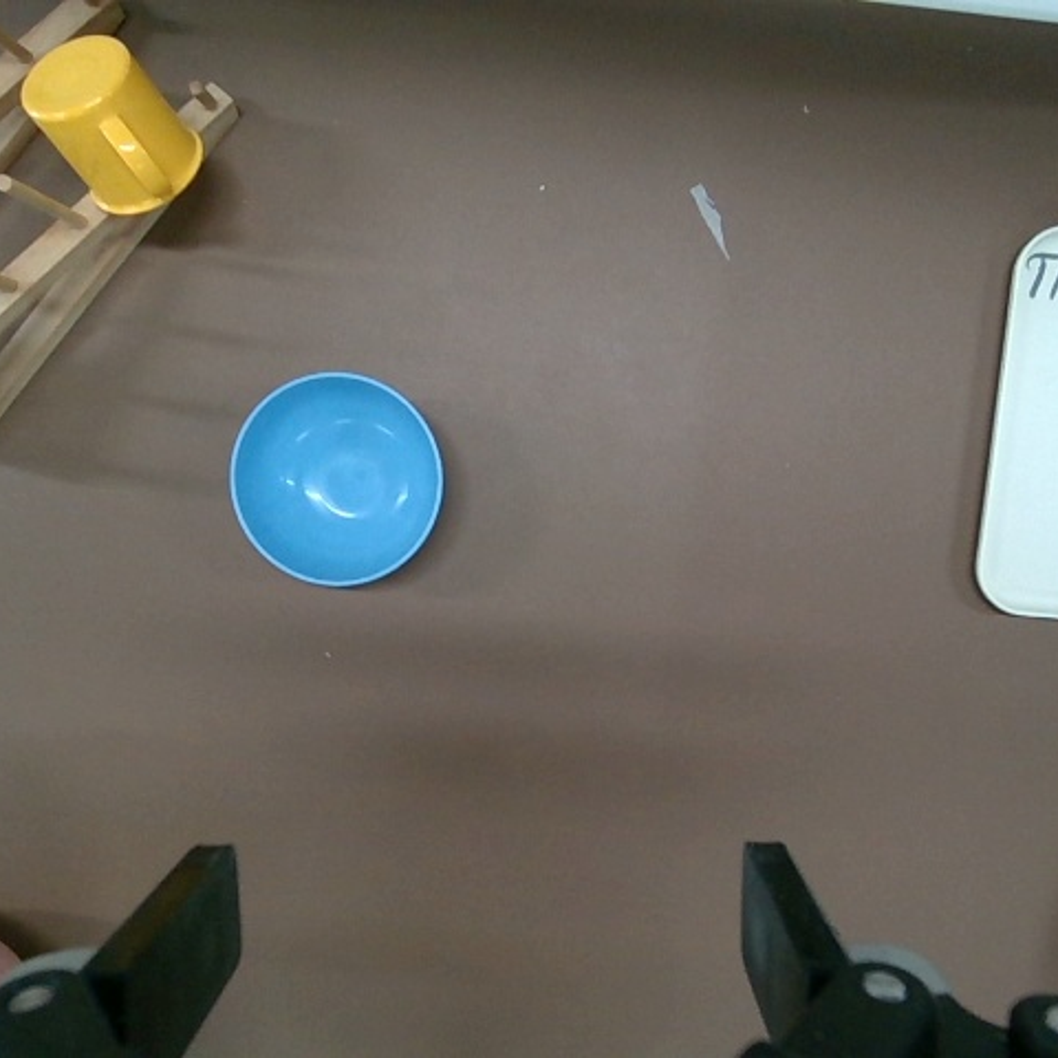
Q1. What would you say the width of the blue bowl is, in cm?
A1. 13.3 centimetres.

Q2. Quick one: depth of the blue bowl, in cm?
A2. 57.1 centimetres.

